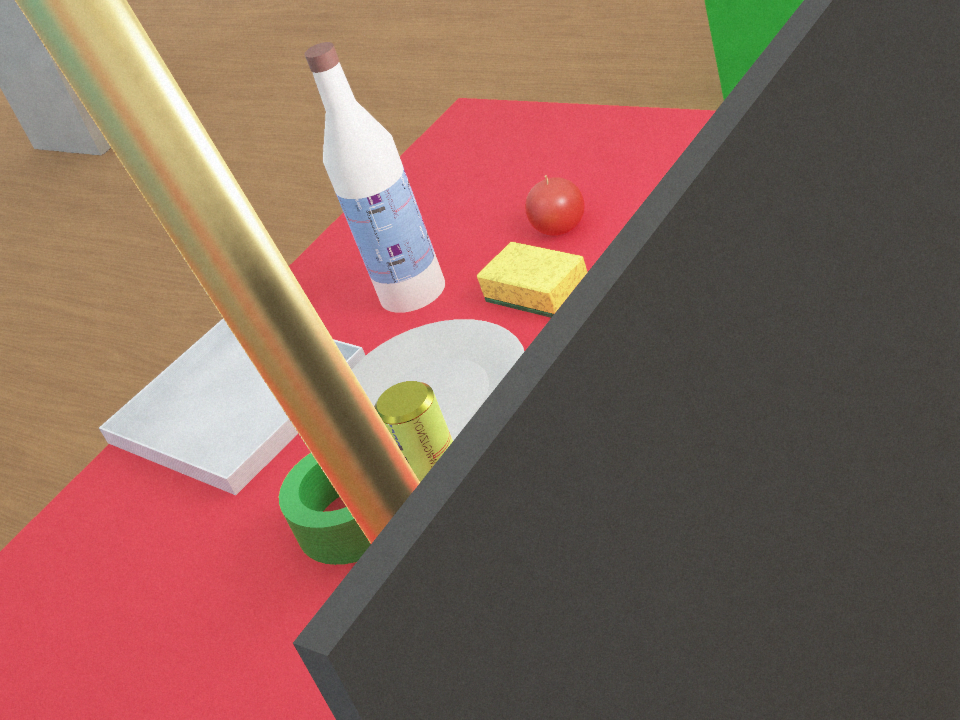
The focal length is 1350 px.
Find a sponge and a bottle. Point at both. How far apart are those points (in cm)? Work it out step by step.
Sponge: pixel (531, 278), depth ≈ 138.8 cm
Bottle: pixel (374, 193), depth ≈ 138.0 cm
Gap across the image ≈ 18.3 cm
Depth gap = 138.8 − 138.0 = 0.8 cm
Distance = √(gap across the image² + depth gap²) = √(18.3² + 0.8²) = 18.3 cm
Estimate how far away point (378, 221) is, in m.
1.40
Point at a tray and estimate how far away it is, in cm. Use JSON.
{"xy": [209, 414], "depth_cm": 142.1}
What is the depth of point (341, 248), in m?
1.62
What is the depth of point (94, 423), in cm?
295.8
